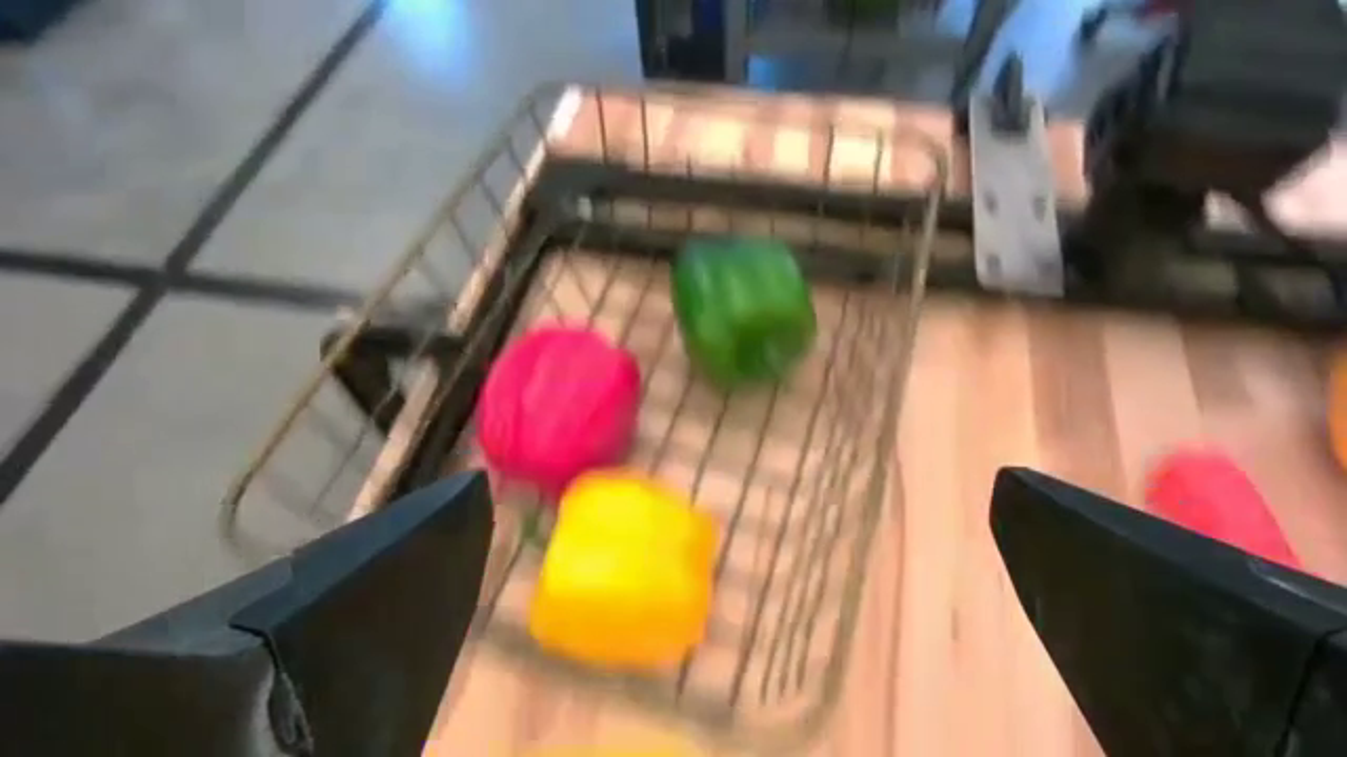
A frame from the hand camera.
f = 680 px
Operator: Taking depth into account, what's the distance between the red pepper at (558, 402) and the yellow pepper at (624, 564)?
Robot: 0.087 m
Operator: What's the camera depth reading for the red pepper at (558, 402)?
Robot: 0.319 m
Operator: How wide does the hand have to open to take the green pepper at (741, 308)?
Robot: 0.071 m
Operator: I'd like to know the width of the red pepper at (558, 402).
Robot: 0.077 m
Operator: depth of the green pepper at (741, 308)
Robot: 0.350 m
